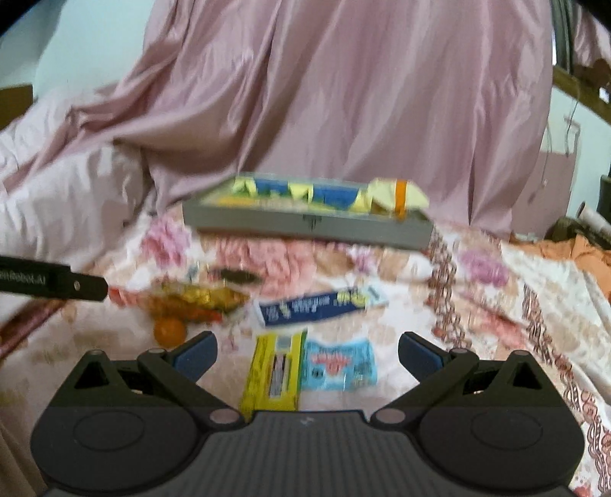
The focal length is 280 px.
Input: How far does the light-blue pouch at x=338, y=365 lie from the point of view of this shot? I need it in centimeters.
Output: Around 27.2 cm.
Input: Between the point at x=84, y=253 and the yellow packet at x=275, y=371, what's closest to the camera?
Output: The yellow packet at x=275, y=371, by the look of it.
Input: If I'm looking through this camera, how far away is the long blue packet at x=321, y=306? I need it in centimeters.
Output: Estimated at 35.3 cm.
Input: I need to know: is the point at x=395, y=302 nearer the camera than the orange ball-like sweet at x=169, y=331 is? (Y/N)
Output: N
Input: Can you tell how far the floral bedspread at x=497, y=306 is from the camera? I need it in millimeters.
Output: The camera is 342 mm from the floral bedspread at x=497, y=306.
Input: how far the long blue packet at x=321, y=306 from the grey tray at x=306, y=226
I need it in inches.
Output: Roughly 4.1 in in a straight line.
